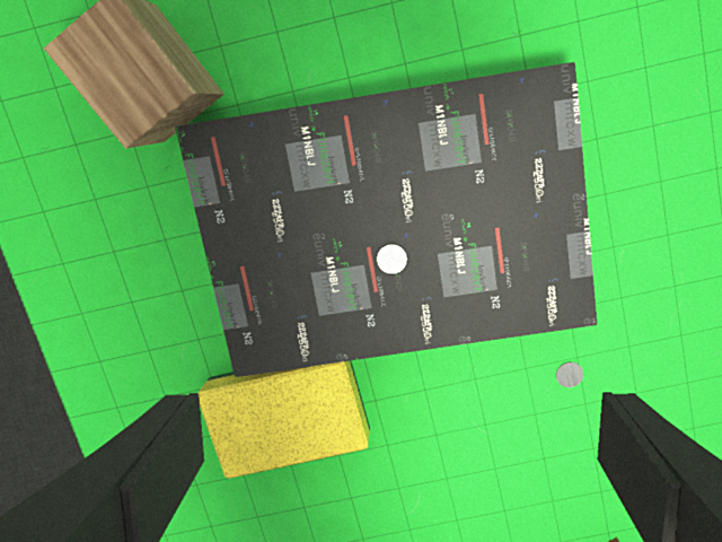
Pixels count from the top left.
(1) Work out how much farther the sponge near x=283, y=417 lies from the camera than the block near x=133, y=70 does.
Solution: about 84 millimeters
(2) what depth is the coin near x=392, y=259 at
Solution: about 405 millimeters
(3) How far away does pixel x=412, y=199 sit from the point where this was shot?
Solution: about 397 millimeters
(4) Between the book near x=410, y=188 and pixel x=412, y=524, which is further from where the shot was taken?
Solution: pixel x=412, y=524
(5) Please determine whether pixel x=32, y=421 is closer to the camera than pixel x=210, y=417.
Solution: no
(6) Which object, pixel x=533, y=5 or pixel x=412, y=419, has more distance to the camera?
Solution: pixel x=412, y=419
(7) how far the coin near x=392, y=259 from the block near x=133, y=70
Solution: about 180 millimeters
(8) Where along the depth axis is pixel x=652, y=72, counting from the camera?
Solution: about 397 millimeters
